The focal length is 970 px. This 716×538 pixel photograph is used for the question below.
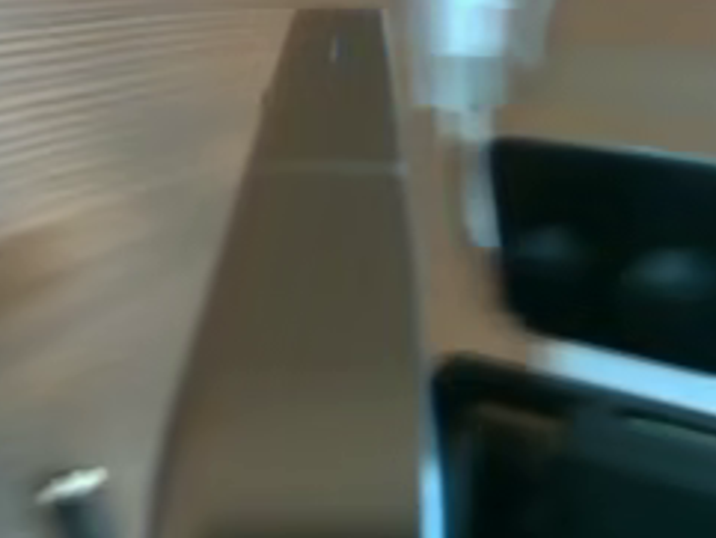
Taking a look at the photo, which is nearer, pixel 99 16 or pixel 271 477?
pixel 271 477

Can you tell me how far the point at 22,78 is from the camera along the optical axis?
203mm

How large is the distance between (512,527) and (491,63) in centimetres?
38.8

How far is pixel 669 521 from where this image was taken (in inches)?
6.09

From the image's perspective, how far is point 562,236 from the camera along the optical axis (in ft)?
0.47

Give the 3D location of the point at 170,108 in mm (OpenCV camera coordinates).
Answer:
(-50, -42, 260)

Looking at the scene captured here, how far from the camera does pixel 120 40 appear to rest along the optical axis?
0.774 ft

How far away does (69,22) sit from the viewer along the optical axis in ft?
0.71

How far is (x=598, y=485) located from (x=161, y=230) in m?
0.14

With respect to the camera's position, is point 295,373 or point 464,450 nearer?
point 295,373

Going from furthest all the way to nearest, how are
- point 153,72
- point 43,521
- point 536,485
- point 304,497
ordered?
point 153,72 → point 43,521 → point 536,485 → point 304,497

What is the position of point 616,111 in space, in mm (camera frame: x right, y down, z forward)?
(33, -20, 126)

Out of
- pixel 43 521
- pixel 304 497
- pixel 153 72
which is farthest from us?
pixel 153 72

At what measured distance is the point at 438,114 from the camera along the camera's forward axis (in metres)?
0.53

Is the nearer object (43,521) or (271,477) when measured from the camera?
(271,477)

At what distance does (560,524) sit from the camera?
0.16m

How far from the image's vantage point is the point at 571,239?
14.4 cm

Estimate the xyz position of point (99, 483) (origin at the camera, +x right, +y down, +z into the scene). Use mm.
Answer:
(-65, 54, 236)

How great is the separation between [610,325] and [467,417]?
0.113 feet

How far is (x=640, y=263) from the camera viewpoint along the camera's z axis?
142 mm
